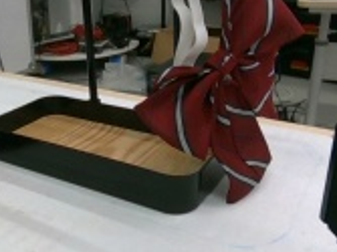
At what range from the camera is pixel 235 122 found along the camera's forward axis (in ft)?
1.05

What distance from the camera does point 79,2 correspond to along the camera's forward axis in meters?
3.07

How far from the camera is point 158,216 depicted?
29.9cm

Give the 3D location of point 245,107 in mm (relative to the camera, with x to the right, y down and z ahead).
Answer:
(53, -13, 328)

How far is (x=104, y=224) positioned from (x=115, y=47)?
2.80 meters

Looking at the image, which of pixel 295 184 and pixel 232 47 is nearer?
pixel 232 47

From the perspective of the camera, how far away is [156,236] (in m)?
0.28

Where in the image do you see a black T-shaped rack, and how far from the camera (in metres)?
(87, 0), 0.386 metres

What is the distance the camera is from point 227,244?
0.28 metres

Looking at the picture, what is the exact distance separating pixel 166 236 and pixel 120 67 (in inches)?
103.78

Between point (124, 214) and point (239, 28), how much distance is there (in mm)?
148

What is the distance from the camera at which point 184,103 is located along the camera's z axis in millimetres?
292

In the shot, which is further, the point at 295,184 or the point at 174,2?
the point at 295,184

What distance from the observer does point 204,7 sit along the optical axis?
328.0 centimetres

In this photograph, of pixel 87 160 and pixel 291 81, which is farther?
pixel 291 81

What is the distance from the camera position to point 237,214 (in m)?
0.30

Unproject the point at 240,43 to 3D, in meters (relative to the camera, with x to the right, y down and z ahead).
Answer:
(0.047, -0.055, 0.306)

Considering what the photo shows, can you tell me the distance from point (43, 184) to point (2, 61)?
227.7cm
